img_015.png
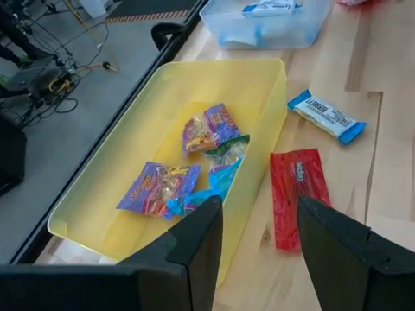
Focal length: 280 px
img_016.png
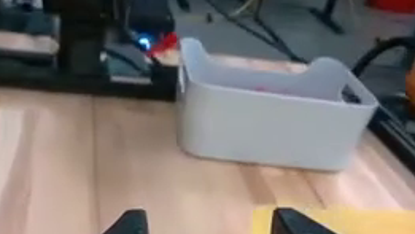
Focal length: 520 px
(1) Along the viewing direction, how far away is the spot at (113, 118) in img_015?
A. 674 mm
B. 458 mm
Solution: B
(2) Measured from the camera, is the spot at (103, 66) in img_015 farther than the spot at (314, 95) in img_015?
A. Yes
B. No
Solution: A
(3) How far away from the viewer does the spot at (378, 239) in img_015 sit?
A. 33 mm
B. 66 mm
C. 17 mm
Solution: B
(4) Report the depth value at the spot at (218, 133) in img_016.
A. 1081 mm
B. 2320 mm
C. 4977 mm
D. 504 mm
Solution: D
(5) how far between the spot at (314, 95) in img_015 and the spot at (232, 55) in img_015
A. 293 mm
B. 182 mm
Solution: B
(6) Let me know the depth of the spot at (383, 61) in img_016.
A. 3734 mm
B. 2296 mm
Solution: A
